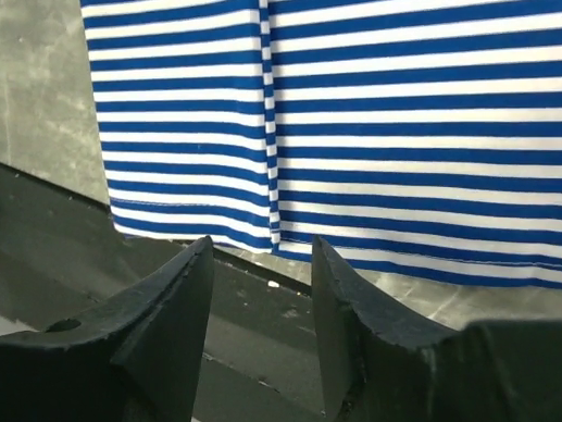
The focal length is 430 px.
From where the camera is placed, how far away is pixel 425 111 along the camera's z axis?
6.17 inches

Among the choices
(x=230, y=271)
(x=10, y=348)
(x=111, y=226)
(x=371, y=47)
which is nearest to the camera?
(x=10, y=348)

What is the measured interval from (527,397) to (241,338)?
211 mm

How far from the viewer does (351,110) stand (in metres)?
0.168

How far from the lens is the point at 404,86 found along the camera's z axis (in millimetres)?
157

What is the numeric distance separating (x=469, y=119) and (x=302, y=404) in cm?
16.5

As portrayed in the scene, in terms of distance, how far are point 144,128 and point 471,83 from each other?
0.146 meters

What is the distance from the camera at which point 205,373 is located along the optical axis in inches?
9.82

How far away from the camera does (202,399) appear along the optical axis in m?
0.258

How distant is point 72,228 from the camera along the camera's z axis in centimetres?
26.1

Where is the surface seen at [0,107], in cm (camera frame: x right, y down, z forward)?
(-17.3, -6.4, 25.6)

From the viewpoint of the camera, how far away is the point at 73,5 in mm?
208

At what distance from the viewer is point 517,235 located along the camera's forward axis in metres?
0.158

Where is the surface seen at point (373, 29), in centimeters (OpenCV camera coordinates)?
(3.4, -6.6, 15.4)

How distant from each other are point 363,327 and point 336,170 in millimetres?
112

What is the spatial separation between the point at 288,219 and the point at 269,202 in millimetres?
15

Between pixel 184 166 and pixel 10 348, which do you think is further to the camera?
pixel 184 166

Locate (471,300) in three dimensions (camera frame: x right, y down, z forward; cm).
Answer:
(7.7, 3.6, 17.5)

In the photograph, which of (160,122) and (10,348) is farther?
(160,122)

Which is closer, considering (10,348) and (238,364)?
(10,348)

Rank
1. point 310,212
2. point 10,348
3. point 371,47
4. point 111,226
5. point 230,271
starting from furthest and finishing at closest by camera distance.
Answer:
1. point 111,226
2. point 230,271
3. point 310,212
4. point 371,47
5. point 10,348

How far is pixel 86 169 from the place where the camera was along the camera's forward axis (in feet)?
0.797

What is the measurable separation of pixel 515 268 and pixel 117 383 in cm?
15.1
